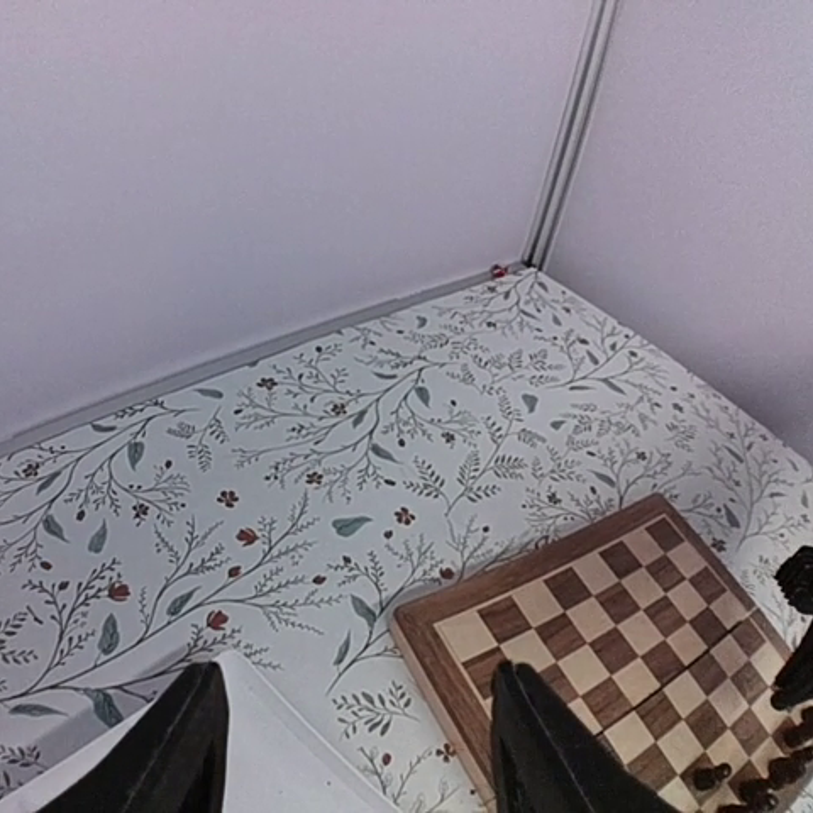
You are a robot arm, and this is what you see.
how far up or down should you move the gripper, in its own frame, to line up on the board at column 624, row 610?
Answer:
Down: 8.7 in
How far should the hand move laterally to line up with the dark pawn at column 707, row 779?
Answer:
Right: 9.0 in
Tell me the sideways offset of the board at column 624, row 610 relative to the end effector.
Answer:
Right: 7.8 in
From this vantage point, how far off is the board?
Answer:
15.0 in
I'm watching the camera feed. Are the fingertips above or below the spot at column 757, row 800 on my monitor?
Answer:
Above
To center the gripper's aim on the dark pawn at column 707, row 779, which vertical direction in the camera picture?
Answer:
Down
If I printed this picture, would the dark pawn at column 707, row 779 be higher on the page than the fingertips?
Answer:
No
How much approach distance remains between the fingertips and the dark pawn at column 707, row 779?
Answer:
3.1 in
